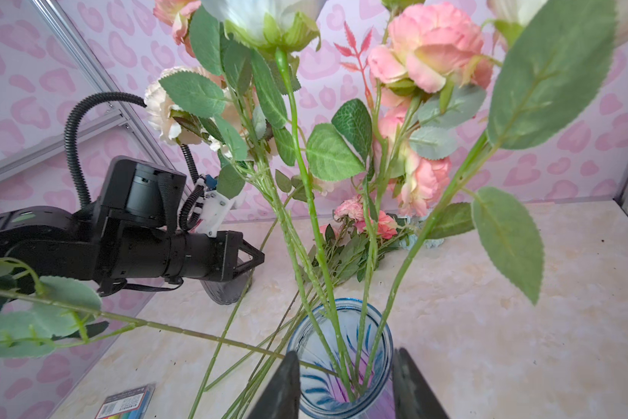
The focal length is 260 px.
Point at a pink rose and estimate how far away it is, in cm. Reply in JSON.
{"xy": [436, 37], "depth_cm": 13.1}
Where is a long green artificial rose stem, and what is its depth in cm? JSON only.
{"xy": [236, 307], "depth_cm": 58.8}
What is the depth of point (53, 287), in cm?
16.4
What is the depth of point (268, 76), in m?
0.169
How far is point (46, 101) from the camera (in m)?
0.598
